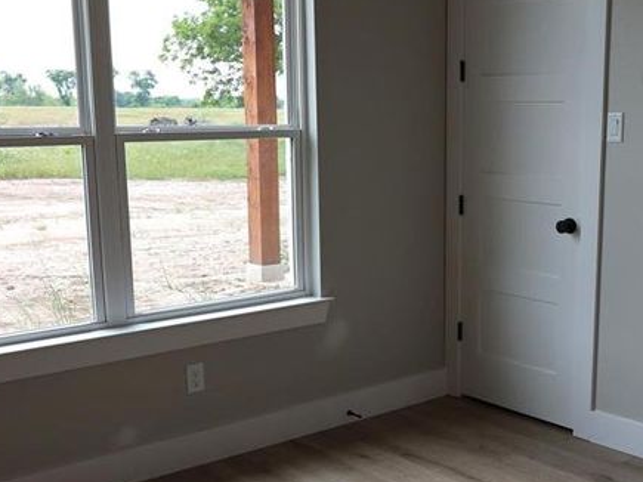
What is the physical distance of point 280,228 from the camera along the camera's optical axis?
3772 millimetres

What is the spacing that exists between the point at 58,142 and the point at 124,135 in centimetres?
24

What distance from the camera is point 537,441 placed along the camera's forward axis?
368 centimetres

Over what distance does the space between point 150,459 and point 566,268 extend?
185cm

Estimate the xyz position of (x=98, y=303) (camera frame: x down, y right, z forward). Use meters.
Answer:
(0.23, -0.80, 3.32)

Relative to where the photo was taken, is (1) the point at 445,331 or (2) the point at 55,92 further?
(1) the point at 445,331

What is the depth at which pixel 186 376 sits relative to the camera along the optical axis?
137 inches

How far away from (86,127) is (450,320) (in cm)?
195

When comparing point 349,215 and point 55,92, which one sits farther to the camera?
point 349,215

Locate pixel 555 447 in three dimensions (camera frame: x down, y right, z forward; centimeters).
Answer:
(86, 98, 361)

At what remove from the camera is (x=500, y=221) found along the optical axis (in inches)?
157

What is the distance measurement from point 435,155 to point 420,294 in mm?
660

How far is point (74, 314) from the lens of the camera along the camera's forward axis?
3275 mm

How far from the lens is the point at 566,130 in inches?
143

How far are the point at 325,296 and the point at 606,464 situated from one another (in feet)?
4.46

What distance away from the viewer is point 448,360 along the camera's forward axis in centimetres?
432

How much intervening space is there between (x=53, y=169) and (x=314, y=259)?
114cm

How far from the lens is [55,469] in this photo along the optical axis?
320 cm

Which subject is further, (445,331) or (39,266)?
(445,331)

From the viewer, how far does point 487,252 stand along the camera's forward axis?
4082 mm

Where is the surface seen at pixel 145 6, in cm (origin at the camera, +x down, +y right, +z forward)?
(-84, -62, 333)
